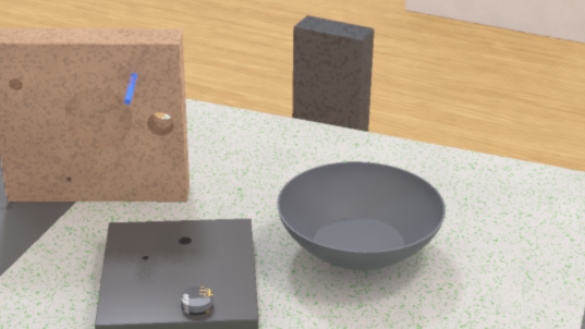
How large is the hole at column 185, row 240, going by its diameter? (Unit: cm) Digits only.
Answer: 1
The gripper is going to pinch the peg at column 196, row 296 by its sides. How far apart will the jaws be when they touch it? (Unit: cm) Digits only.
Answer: 2
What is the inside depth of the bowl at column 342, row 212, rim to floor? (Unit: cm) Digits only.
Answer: 3
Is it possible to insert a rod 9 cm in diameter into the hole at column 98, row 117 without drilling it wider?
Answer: no
